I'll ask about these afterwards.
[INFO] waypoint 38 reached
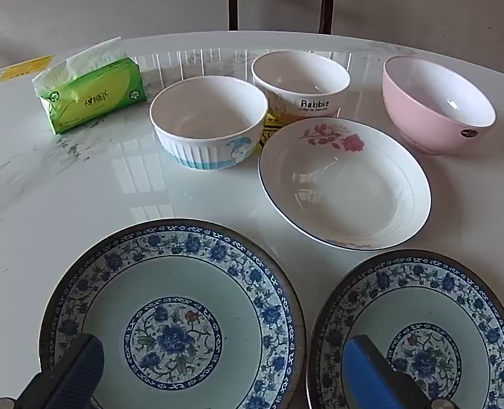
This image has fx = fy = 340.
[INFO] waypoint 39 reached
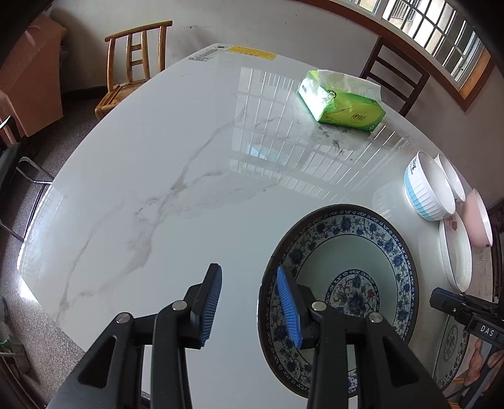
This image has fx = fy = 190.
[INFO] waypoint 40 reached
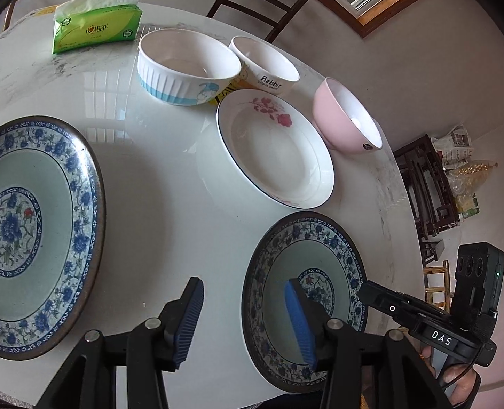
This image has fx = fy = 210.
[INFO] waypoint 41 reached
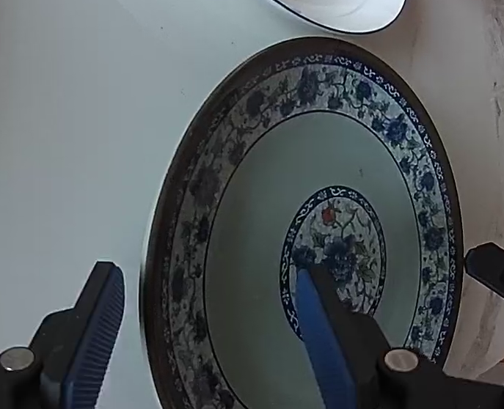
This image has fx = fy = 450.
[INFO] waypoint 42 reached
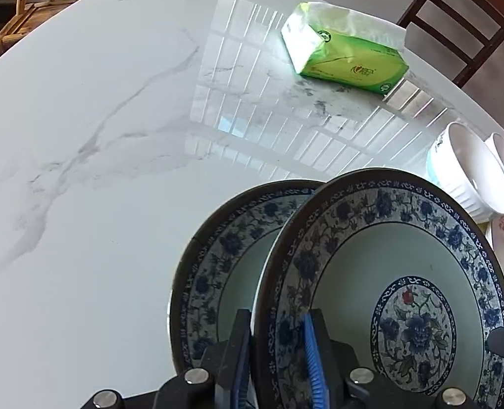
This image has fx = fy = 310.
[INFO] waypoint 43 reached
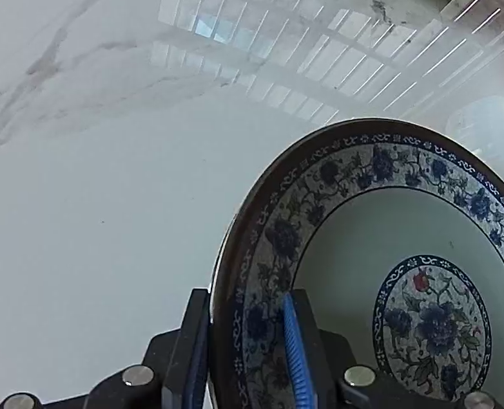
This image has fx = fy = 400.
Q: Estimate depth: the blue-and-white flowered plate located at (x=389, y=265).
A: ~16.5 centimetres.
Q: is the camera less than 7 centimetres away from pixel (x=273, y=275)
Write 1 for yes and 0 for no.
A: 0
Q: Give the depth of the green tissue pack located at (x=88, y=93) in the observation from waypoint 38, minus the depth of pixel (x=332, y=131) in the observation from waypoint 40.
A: 7.3 centimetres.
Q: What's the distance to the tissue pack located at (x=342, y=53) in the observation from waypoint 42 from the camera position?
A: ~29.2 centimetres.
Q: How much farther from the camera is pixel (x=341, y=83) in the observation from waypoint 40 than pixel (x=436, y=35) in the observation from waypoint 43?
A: 93.0 centimetres.
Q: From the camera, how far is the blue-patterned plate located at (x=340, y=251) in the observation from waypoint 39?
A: ~17.5 centimetres.
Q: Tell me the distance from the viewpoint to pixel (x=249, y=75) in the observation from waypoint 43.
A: ~19.5 centimetres.
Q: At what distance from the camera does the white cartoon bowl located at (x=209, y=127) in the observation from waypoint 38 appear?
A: ~37.3 centimetres.
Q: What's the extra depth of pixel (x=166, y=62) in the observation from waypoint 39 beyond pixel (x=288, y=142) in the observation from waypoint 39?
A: ~64.9 centimetres.
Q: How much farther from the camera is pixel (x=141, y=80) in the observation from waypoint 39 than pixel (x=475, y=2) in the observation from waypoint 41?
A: 41.1 centimetres.
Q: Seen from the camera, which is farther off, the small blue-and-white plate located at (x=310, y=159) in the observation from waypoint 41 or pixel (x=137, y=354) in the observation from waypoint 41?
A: The small blue-and-white plate located at (x=310, y=159) in the observation from waypoint 41.
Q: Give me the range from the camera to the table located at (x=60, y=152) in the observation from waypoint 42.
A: ~20.1 centimetres.
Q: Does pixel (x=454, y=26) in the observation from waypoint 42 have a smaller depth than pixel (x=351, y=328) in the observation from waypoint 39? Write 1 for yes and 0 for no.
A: 0
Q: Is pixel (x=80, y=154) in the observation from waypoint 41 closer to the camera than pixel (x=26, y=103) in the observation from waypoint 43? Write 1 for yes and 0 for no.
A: 1
